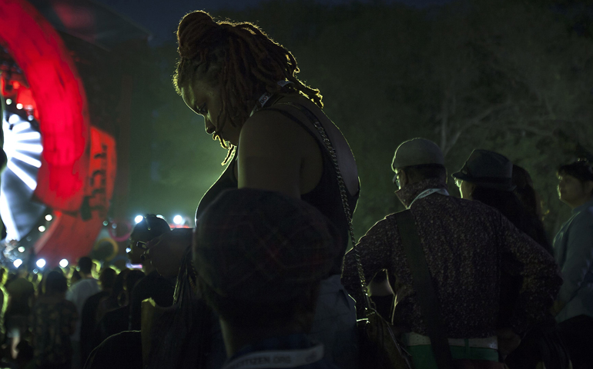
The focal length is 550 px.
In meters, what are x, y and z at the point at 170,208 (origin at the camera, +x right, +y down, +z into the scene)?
(-8.15, 1.57, 35.31)

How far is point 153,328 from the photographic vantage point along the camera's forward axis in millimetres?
1210

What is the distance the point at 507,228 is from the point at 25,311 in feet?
19.7

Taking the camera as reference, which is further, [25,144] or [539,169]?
[25,144]

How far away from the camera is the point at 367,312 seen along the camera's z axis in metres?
1.44

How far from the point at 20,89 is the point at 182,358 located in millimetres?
20834

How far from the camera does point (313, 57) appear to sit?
69.1ft

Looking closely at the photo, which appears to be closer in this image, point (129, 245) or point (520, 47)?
point (129, 245)

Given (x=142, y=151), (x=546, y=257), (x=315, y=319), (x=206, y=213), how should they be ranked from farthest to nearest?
(x=142, y=151)
(x=546, y=257)
(x=315, y=319)
(x=206, y=213)

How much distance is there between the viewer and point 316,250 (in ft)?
3.20

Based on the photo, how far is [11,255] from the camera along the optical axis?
18609 mm

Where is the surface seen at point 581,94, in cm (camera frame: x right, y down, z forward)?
(861, -273, 1645)

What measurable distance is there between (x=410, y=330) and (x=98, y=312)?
3.82 metres

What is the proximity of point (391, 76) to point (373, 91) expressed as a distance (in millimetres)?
873

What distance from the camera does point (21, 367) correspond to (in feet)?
18.6

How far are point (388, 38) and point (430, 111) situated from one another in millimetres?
3226

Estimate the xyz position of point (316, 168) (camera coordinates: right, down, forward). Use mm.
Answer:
(56, -43, 1491)

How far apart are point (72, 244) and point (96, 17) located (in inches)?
471

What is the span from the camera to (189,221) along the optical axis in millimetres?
31672

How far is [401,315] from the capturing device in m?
2.27

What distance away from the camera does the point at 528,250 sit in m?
2.26

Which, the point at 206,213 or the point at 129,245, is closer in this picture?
the point at 206,213

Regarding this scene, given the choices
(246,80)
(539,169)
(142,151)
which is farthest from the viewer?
(142,151)
